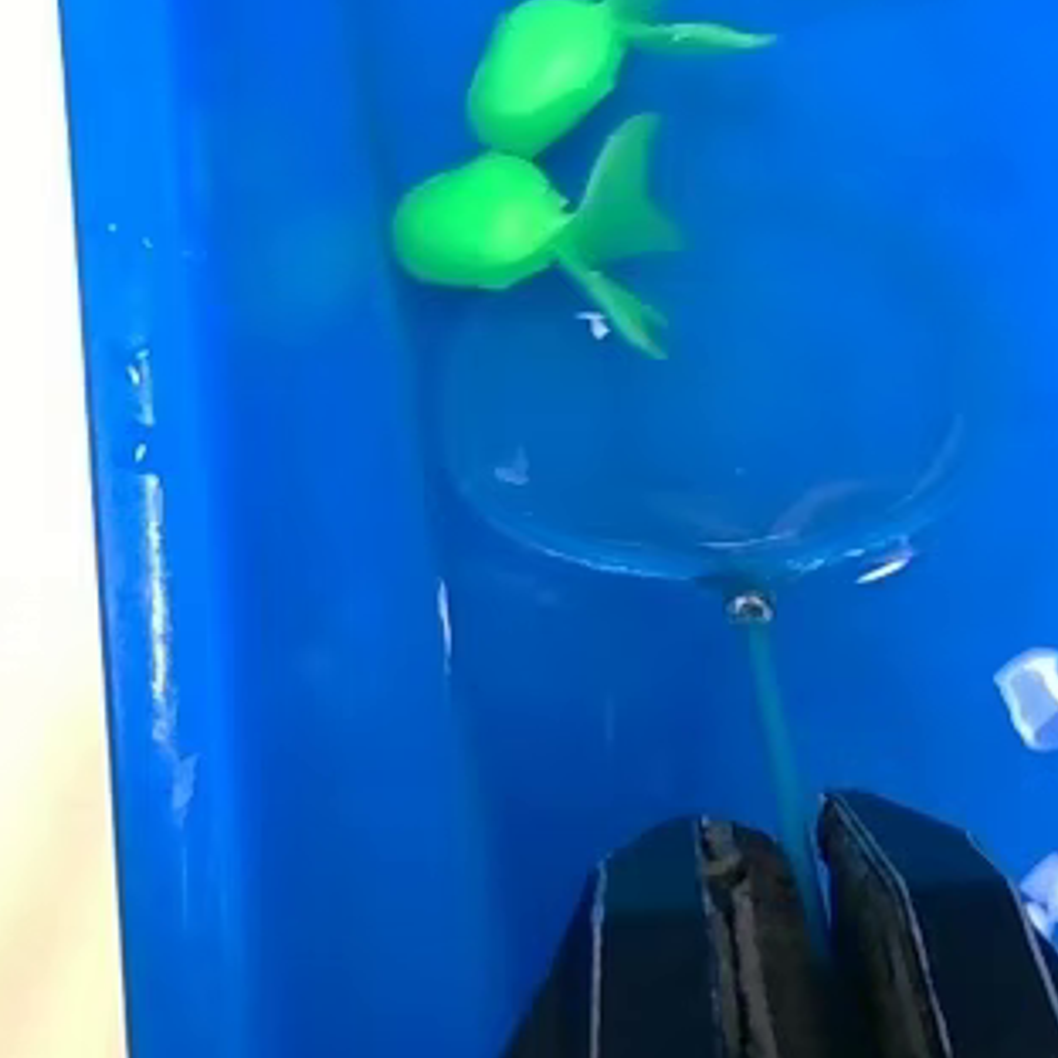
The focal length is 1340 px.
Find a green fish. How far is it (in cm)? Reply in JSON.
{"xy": [486, 222], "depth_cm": 15.3}
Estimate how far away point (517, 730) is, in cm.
14.4
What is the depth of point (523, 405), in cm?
15.4
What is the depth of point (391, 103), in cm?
16.4
